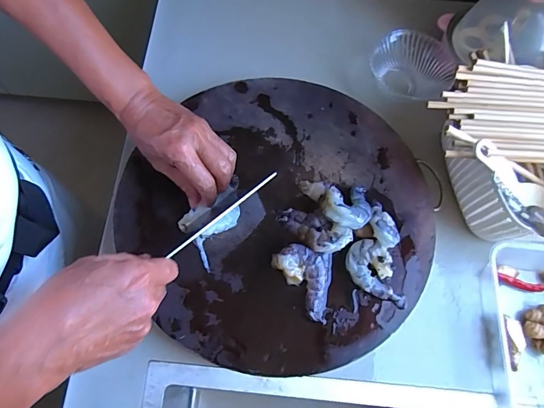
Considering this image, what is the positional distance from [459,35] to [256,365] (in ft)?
1.818

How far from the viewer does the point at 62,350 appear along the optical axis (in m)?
0.254

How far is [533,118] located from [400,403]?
36.2 centimetres

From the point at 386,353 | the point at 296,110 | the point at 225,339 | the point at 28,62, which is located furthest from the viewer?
the point at 28,62

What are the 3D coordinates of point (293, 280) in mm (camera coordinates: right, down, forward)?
(23, 86, 430)

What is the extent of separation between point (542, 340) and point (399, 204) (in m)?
0.224

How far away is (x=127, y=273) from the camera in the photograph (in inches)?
11.25

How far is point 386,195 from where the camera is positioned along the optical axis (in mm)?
486

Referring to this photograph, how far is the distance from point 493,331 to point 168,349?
0.382 m

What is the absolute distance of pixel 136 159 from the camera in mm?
468

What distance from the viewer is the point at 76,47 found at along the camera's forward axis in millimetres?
366

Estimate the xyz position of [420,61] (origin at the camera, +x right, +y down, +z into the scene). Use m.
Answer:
(0.221, -0.213, 0.587)

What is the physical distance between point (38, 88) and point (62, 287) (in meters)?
1.441

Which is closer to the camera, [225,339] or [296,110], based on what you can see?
[225,339]

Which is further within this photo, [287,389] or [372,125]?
[372,125]

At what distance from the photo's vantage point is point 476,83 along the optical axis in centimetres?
46.7

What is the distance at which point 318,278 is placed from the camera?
42.6cm

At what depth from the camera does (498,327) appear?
46.5 centimetres

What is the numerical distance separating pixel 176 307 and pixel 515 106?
1.487 ft

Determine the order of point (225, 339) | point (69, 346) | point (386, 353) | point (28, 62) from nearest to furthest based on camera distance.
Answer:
point (69, 346) < point (225, 339) < point (386, 353) < point (28, 62)

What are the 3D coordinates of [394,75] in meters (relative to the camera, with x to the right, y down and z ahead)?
(0.189, -0.200, 0.607)

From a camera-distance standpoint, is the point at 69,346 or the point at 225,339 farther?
the point at 225,339

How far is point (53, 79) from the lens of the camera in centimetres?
139.0
